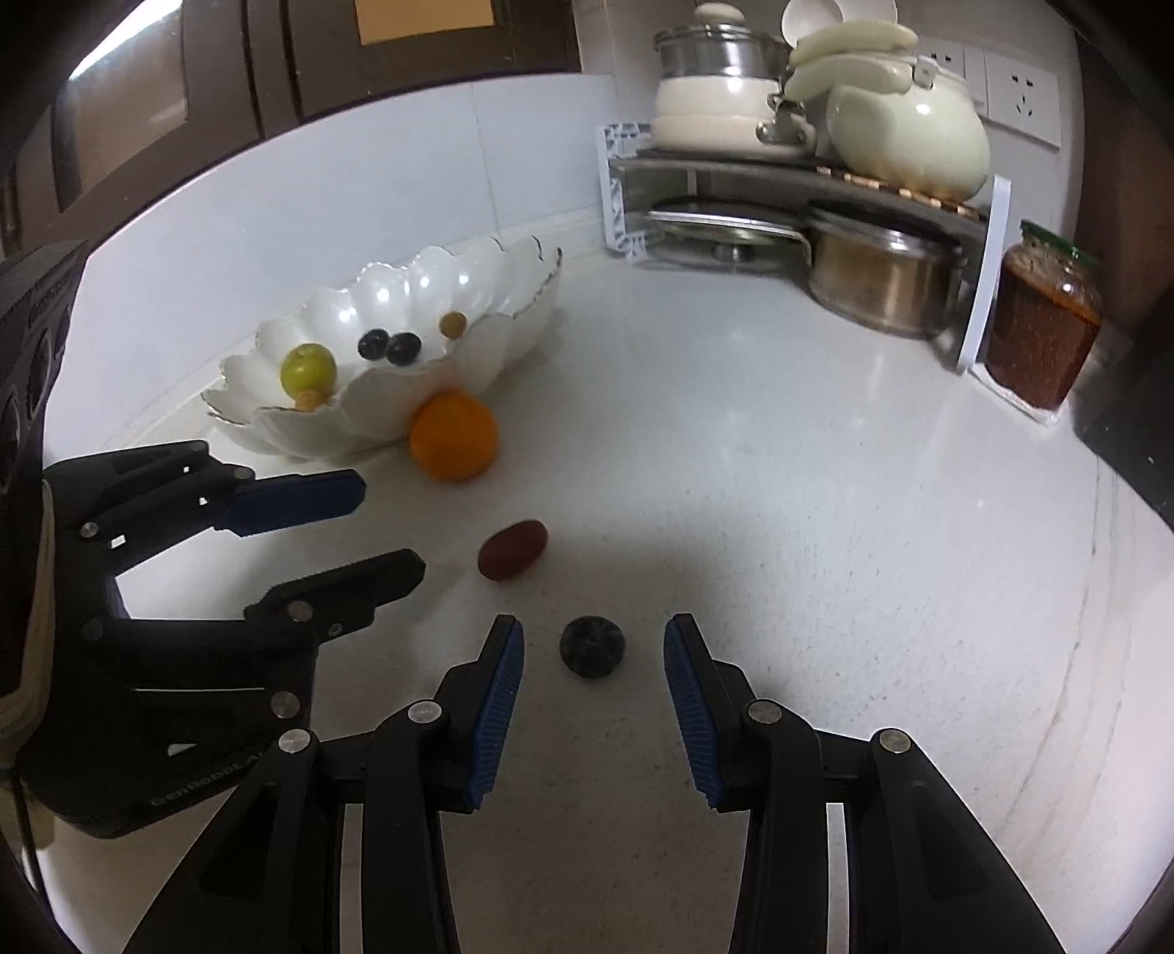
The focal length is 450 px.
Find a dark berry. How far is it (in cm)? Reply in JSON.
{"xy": [591, 646], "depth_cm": 14.8}
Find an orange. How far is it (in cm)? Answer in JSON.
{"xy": [453, 435], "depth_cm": 21.2}
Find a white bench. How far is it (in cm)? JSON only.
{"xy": [808, 470], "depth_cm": 21.2}
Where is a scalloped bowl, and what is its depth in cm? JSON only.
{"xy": [507, 331], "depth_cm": 22.6}
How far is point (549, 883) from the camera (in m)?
0.102
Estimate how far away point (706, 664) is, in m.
0.092
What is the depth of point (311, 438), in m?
0.209
